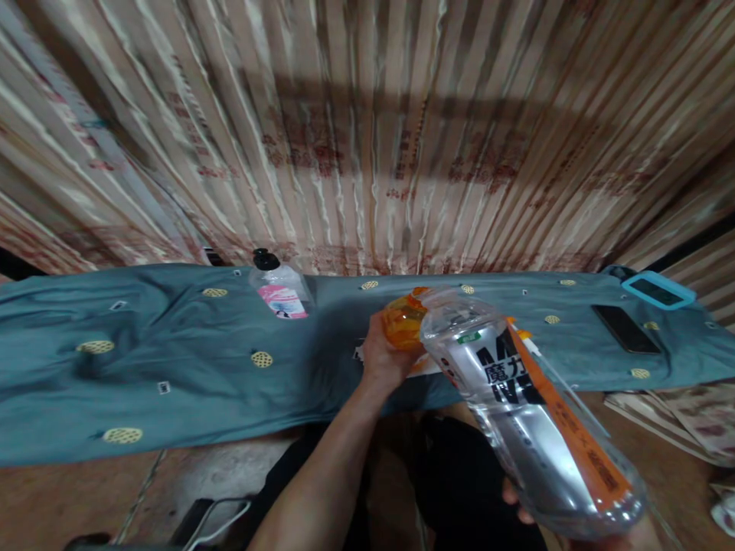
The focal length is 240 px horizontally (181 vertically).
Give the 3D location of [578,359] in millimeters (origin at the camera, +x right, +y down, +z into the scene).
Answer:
(421, 225, 423)

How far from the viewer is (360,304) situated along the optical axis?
534mm

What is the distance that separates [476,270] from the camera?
1038 mm

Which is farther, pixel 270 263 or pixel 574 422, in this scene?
pixel 270 263

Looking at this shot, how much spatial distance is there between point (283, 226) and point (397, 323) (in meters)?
0.861

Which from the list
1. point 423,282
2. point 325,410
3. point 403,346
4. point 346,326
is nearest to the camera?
point 403,346

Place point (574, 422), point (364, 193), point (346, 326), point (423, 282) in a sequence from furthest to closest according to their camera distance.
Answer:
point (364, 193), point (423, 282), point (346, 326), point (574, 422)

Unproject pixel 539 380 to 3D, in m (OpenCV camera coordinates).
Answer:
(0.131, 0.106, 0.166)

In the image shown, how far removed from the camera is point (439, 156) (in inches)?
30.04

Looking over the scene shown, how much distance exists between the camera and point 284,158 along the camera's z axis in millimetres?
805

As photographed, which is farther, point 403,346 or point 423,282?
point 423,282

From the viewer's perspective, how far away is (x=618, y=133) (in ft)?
2.286

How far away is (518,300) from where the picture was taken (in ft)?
1.831

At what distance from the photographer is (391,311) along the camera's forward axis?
30.2 cm

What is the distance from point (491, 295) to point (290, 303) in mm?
456

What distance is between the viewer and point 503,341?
18.0cm

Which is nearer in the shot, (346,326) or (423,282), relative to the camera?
(346,326)

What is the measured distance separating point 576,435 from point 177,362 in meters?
0.534

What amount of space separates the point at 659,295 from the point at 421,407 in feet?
2.472

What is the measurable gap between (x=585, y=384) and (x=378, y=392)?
43.8 centimetres

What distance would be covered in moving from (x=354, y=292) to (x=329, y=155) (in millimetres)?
578

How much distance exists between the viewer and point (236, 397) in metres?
0.390

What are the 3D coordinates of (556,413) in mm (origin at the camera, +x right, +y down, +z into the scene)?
(133, 129, 149)
